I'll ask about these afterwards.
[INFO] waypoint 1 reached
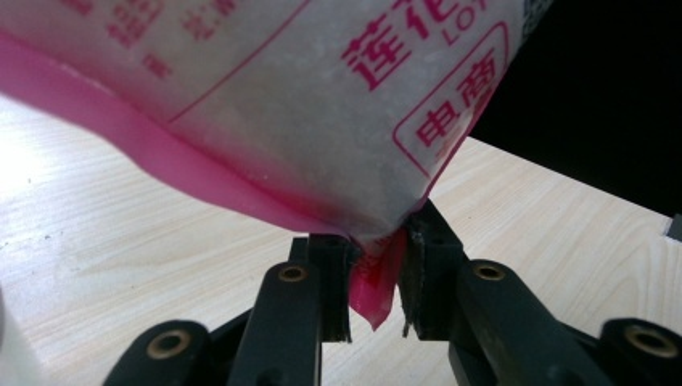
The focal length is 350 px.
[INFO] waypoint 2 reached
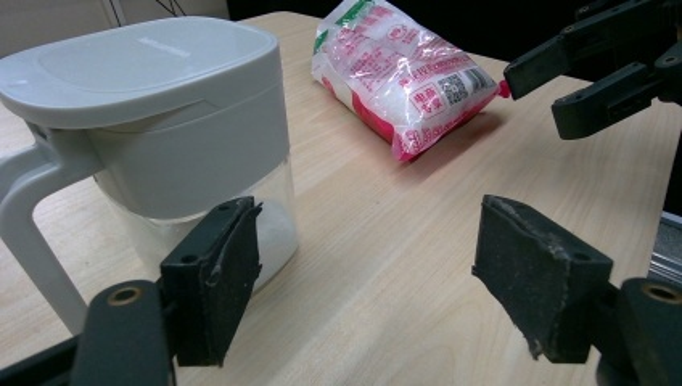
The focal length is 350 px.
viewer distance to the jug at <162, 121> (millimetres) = 104
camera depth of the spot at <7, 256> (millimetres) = 196
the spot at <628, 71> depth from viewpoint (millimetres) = 170
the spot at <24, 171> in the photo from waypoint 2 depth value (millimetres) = 113
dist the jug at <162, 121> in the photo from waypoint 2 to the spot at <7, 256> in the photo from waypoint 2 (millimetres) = 173
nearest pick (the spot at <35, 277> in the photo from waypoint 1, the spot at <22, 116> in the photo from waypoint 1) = spot at <35, 277> in the photo from waypoint 1
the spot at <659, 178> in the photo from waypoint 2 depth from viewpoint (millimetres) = 264
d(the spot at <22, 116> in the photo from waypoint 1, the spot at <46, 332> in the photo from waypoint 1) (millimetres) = 240
